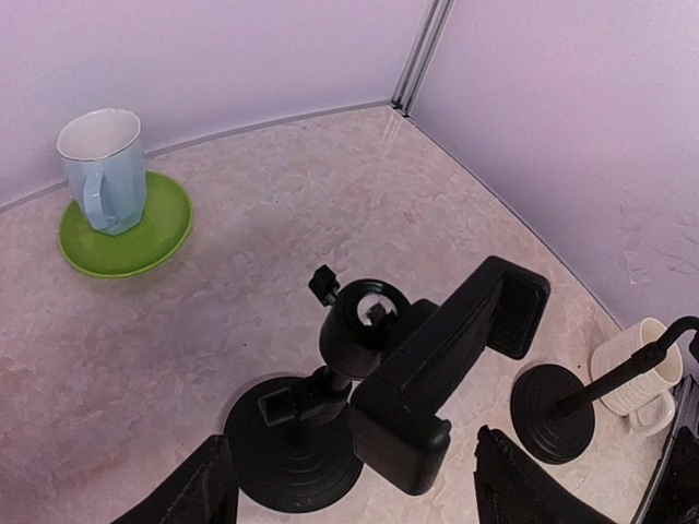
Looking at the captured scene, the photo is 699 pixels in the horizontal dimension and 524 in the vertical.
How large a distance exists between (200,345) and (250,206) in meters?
0.178

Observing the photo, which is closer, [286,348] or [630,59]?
[286,348]

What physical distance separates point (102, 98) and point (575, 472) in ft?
2.190

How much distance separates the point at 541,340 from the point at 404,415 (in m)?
0.399

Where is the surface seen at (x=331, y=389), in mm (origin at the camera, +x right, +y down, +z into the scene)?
(-8, 56, 164)

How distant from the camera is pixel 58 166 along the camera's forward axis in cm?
37.5

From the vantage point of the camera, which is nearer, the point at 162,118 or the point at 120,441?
the point at 120,441

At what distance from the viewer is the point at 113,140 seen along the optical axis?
0.318 m

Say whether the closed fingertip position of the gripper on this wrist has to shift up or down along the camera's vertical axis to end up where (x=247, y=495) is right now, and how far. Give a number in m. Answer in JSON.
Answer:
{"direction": "down", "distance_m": 0.122}

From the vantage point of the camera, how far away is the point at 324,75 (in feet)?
1.843

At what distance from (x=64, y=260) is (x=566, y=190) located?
68.3 centimetres

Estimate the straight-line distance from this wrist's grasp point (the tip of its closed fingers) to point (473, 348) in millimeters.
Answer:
50

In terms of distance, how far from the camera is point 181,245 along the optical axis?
35.7 cm

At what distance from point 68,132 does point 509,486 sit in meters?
0.398

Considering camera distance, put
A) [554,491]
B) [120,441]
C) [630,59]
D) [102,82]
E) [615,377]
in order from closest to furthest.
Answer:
[554,491], [120,441], [615,377], [102,82], [630,59]

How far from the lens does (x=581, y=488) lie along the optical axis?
0.302 metres

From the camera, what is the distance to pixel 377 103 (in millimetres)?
692

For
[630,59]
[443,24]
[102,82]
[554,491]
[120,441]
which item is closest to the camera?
[554,491]

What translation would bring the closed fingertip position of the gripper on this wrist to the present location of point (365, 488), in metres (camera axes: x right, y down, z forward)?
(0.010, 0.130, 0.178)

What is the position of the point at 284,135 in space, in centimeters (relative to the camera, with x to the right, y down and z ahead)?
(-9.5, -18.1, 52.7)

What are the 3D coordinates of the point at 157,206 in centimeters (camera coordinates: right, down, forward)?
(-21.0, -6.0, 38.2)

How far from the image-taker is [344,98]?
63.1cm

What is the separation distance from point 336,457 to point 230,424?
85 mm

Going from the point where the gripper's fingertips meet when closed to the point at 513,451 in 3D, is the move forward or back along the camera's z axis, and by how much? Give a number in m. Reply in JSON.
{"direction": "back", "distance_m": 0.018}

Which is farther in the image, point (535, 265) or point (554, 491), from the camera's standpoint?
point (535, 265)

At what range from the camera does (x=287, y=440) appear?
0.862 feet

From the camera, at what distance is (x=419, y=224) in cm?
48.0
